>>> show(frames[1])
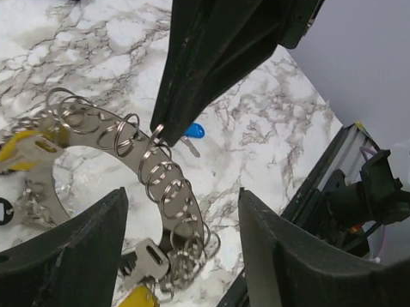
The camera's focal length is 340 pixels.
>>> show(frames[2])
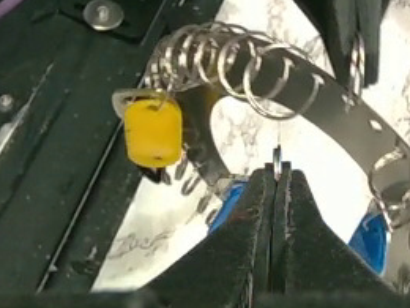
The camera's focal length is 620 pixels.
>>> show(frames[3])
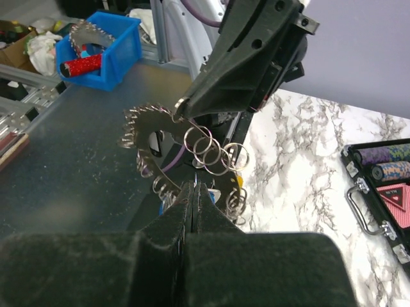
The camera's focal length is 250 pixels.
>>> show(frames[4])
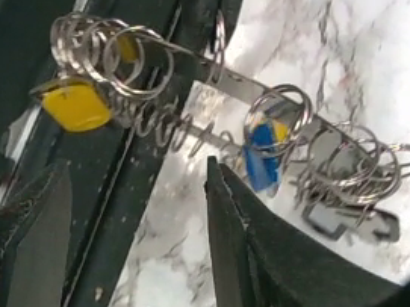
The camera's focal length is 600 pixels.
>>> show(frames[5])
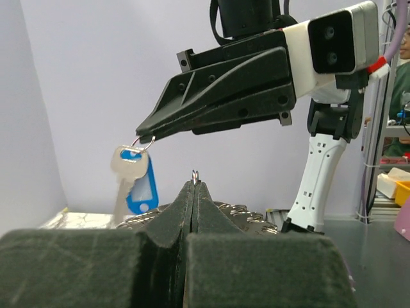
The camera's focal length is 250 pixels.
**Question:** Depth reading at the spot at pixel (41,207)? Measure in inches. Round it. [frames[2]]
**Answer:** roughly 17 inches

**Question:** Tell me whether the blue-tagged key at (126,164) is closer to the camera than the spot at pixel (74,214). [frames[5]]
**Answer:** yep

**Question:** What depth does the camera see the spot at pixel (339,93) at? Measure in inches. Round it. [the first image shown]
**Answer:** roughly 30 inches

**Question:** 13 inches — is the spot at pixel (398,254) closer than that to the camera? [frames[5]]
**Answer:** nope

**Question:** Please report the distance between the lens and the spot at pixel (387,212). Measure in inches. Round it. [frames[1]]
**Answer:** roughly 18 inches

